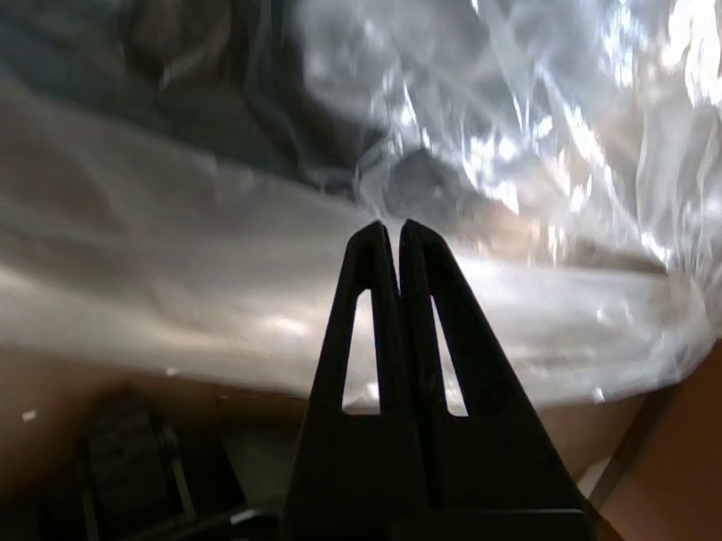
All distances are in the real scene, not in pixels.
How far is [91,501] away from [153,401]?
135 mm

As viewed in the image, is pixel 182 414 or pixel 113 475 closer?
pixel 113 475

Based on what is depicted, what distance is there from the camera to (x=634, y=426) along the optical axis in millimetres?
1247

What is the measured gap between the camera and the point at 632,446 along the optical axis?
49.72 inches

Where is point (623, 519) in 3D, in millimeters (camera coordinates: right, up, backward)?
(594, -568, -1339)

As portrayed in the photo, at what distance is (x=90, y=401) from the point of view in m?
0.549

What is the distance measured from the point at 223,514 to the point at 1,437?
23.9 cm

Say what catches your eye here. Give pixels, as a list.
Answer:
- new bag [575,143]

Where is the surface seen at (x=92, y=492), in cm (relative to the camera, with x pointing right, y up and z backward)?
(-21.9, -18.0, -46.2)

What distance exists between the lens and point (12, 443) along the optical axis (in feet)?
1.757

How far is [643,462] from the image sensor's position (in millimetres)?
1248

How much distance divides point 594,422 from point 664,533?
1.021ft

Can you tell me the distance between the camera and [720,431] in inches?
41.85

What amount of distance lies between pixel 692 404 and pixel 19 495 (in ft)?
3.608

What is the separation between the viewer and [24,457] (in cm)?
55.1

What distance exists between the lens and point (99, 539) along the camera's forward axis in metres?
0.440

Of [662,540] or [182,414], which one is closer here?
[182,414]
